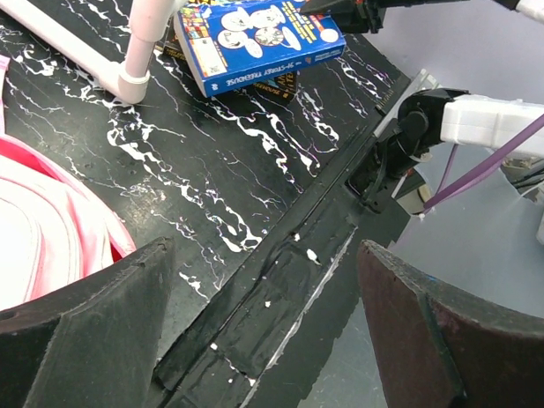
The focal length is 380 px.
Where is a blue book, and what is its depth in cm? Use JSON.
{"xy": [249, 40], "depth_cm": 49.8}
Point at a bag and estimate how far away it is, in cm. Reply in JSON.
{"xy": [11, 231], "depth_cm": 28.0}
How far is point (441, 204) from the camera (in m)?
0.644
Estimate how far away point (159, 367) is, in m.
0.364
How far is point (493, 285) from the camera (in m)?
0.617
